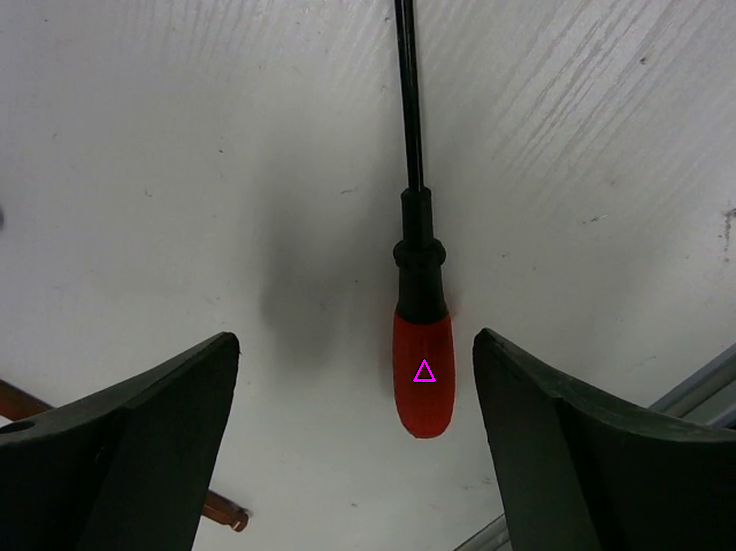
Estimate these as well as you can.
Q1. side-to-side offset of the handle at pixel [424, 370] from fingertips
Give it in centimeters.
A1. 2.3 centimetres right

